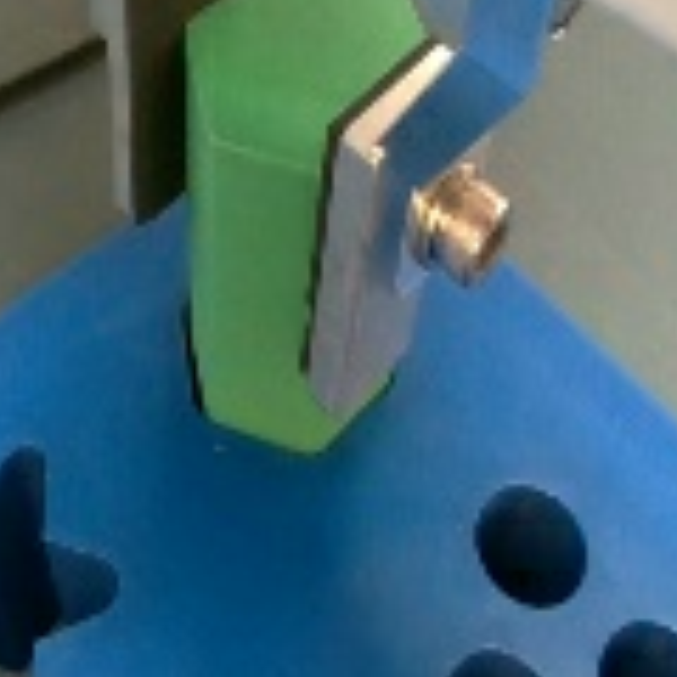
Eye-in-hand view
Compare the spot at (392, 217) with the spot at (629, 87): which one is closer to the camera?
The spot at (392, 217).
Is the spot at (47, 228) further away from the camera than the spot at (324, 279)? Reply YES or NO.
YES.
Give me the depth of the spot at (115, 267). (Unit: centimetres) Roughly is fine.
18 cm.
